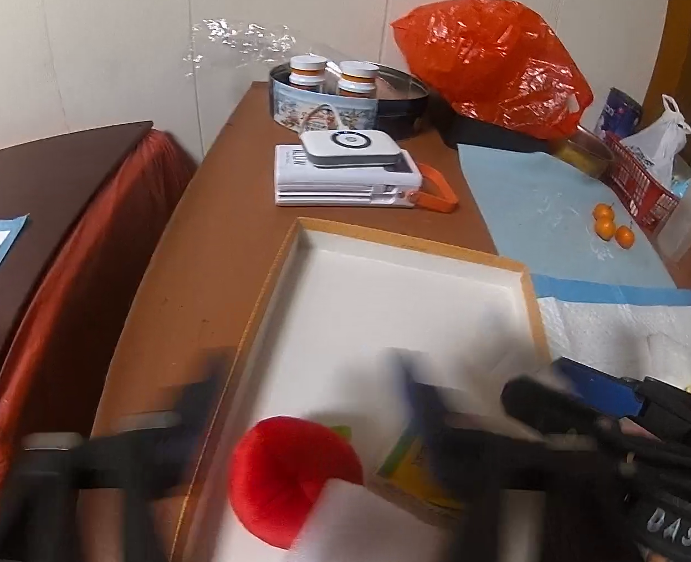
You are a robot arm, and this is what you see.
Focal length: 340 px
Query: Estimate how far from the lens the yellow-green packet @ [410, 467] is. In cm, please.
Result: Roughly 15.6 centimeters
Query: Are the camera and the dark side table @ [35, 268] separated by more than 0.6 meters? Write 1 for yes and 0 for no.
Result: 0
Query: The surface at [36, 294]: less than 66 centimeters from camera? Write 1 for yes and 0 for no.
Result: 1
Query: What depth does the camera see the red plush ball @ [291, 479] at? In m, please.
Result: Roughly 0.131 meters
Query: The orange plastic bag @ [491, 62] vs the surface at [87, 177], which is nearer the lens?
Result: The orange plastic bag @ [491, 62]
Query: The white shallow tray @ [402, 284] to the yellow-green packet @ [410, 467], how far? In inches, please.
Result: Roughly 6.1 inches
